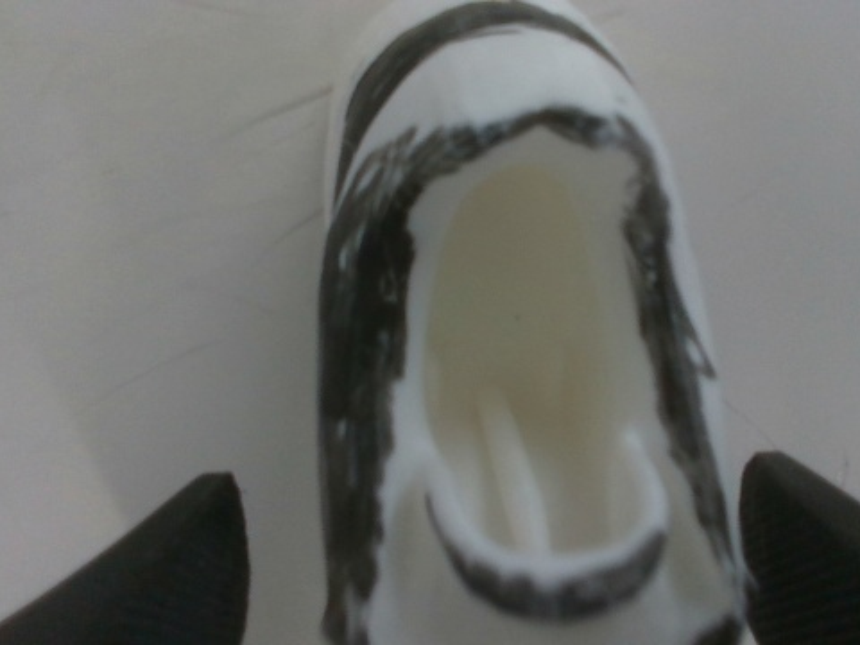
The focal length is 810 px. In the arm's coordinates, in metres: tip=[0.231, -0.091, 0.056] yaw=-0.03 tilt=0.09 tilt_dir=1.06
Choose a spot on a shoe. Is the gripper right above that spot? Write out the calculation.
Shoe: pixel (518, 341)
Where the gripper would land: (499, 534)
Error right in the picture ≈ 0.005 m
Error up in the picture ≈ 0.024 m
Picture right, in the arm's axes = (cos(yaw), sin(yaw)) = (cos(-0.03), sin(-0.03)) = (1.000, -0.030)
Picture up, in the arm's axes = (-sin(yaw), cos(yaw)) = (0.030, 1.000)
Move = error right × picture right + error up × picture up = 0.005 × (1.000, -0.030) + 0.024 × (0.030, 1.000) = (0.006, 0.024) m
Goal = tip + move = (0.231, -0.091) + (0.006, 0.024) = (0.237, -0.067) m
Length of the move = √(0.006² + 0.024²) = 0.025 m
Lined up (within 0.02 m)? 0.025 ≥ 0.02, so no
